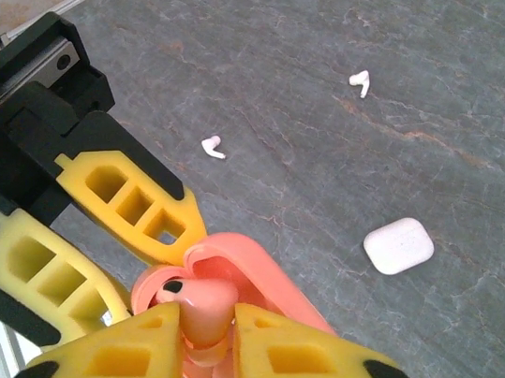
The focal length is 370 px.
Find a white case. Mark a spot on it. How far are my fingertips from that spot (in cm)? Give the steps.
Where the fingertips would meet: at (210, 321), depth ≈ 9.3 cm
White case: at (397, 245), depth ≈ 35.0 cm
Forward = object depth - fingertip depth = 35.0 - 9.3 = 25.7 cm
Right of the fingertips ≈ 18.1 cm
Down from the fingertips ≈ 2.4 cm
Straight-line distance = √(forward² + right² + down²) = √(25.7² + 18.1² + 2.4²) = 31.5 cm
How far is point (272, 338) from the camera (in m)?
0.072
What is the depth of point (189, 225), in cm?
11.9
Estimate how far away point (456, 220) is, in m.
0.367
